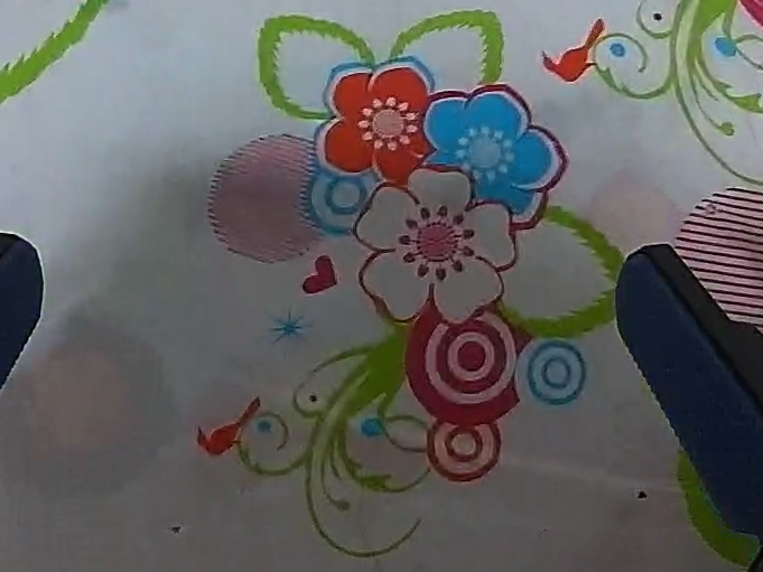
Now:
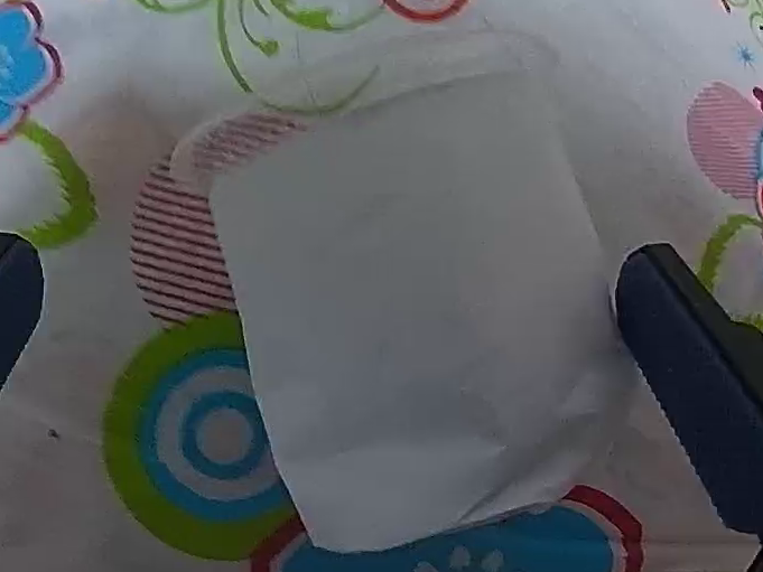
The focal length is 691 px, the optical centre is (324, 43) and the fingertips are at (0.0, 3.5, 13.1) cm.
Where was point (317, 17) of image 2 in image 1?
[751, 101]
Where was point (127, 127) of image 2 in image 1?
[642, 206]
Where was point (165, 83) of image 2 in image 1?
[660, 164]
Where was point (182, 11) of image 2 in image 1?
[650, 97]
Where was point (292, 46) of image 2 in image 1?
[743, 127]
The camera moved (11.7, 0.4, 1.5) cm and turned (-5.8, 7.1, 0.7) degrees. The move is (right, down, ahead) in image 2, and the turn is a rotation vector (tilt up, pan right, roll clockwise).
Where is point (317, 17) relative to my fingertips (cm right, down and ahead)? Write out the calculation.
Same point in image 1: (751, 101)
Lens distortion: too large to triangulate
Estimated depth ≈ 19.6 cm
Right of the camera = (x - centre x) × depth / focal length = (317 - 324) × 19.6 / 691 = -0.2 cm
Down from the camera = (y - centre y) × depth / focal length = (17 - 43) × 19.6 / 691 = -0.7 cm
From the fingertips = (right, down, depth) - fingertips = (-0.2, -0.7, 19.6) - (0.0, 3.5, 13.1) = (-0.2, -4.2, 6.5) cm
Between the fingers? no
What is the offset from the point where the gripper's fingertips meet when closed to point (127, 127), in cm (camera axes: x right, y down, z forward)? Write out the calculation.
Same point in image 1: (642, 206)
Lens distortion: too large to triangulate
Estimated depth ≈ 17.2 cm
Right of the camera ≈ -5.1 cm
Down from the camera ≈ 2.2 cm
From the fingertips = (right, down, depth) - fingertips = (-5.1, 2.2, 17.2) - (0.0, 3.5, 13.1) = (-5.1, -1.3, 4.1) cm
Between the fingers? no
